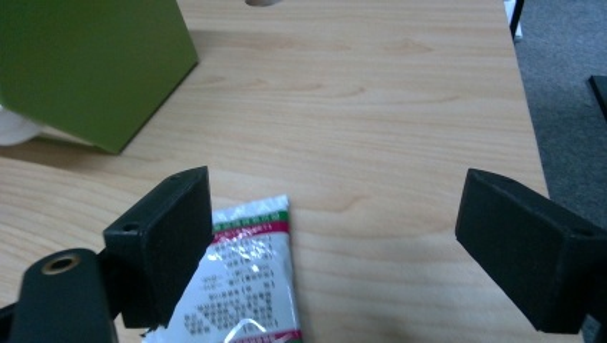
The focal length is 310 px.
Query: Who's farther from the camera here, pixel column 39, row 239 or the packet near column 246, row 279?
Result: Pixel column 39, row 239
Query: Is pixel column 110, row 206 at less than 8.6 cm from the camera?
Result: No
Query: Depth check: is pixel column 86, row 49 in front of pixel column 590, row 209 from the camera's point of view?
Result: Yes
